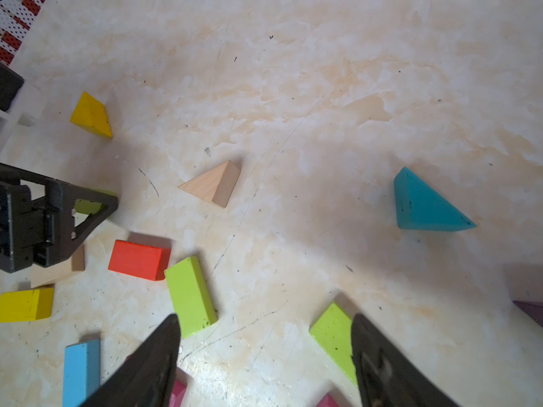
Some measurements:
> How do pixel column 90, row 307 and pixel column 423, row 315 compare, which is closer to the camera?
pixel column 423, row 315
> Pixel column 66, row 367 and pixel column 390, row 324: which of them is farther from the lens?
pixel column 66, row 367
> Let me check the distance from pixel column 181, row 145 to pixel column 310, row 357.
about 9.3 inches
